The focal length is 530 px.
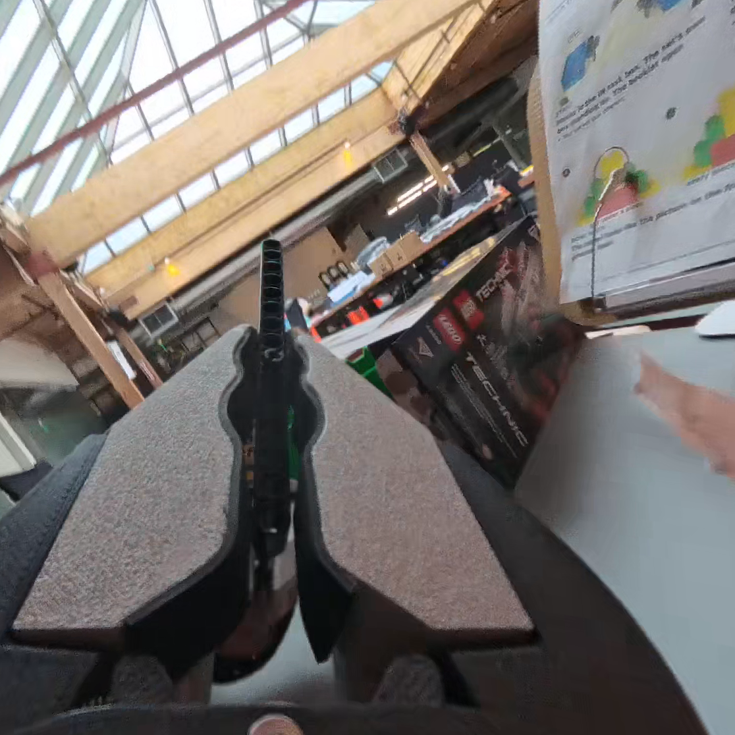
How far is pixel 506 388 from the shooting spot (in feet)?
1.50

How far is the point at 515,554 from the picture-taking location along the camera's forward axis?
0.256 feet

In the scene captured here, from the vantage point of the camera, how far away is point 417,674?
6.0cm

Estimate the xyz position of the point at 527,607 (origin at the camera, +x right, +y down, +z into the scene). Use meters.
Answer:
(0.019, 0.031, 0.071)

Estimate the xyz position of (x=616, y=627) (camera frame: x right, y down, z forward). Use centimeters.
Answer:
(2.9, 3.2, 7.0)

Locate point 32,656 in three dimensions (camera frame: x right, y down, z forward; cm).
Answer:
(-3.9, 3.4, 5.4)

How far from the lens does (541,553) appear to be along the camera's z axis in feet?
0.26

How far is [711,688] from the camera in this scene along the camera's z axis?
0.21 meters

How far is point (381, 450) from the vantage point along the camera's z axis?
94 mm

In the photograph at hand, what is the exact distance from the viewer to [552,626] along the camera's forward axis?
6.9 cm

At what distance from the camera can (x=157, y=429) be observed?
3.58 inches

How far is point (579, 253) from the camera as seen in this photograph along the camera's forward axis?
0.46m
